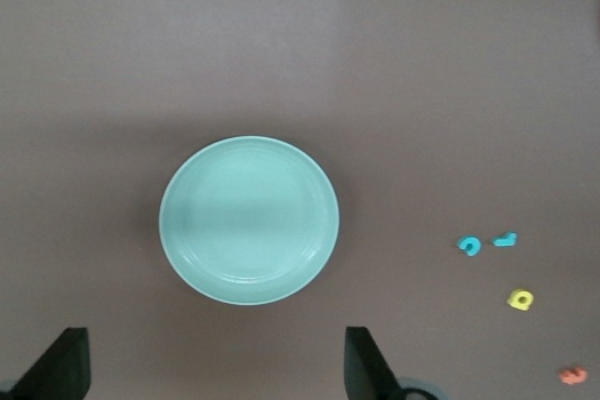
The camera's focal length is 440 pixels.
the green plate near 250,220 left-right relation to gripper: right
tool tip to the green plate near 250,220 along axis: 0.348 m
